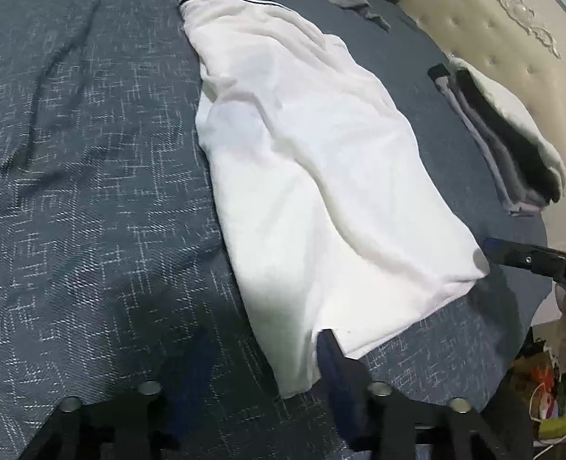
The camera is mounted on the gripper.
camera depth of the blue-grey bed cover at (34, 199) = 123 mm
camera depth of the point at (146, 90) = 189 mm
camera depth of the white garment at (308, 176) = 187 mm
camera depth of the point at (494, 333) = 252 mm
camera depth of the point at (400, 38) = 599 mm
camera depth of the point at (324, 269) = 172 mm
